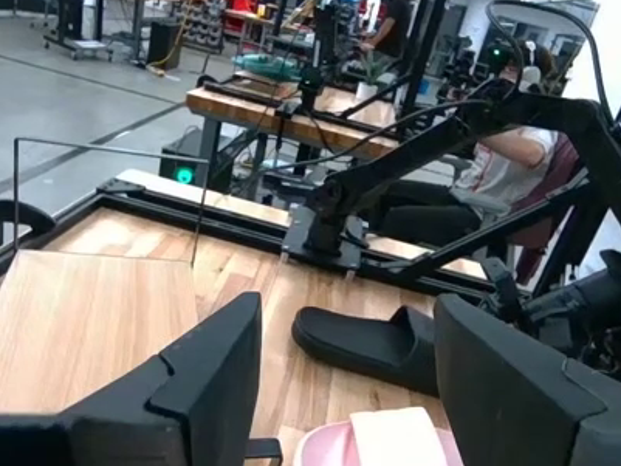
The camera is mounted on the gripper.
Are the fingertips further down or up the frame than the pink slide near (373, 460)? up
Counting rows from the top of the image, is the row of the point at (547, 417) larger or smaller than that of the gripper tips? larger
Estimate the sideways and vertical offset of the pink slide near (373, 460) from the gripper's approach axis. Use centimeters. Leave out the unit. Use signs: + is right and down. 4.2, 26.6
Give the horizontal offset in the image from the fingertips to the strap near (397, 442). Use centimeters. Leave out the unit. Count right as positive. 6.4
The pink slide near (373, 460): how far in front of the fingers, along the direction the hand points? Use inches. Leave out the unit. 9.1
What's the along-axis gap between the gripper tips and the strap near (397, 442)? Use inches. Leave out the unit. 9.7
